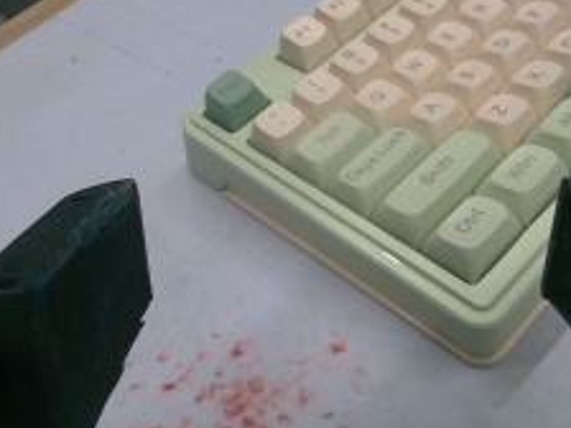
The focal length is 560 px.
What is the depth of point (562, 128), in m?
0.158
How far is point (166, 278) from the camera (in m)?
0.202
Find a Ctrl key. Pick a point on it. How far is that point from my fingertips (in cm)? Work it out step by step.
Where the fingertips would meet: pixel (343, 226), depth ≈ 10.8 cm
Ctrl key: pixel (477, 230), depth ≈ 14.4 cm
Forward = object depth − fingertip depth = 14.4 − 10.8 = 3.6 cm
Right of the fingertips ≈ 3.7 cm
Down from the fingertips ≈ -0.1 cm
Total distance = √(forward² + right² + down²) = √(3.6² + 3.7² + (-0.1)²) = 5.2 cm
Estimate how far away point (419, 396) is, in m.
0.151
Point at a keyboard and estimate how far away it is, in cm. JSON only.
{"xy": [500, 67], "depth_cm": 18.2}
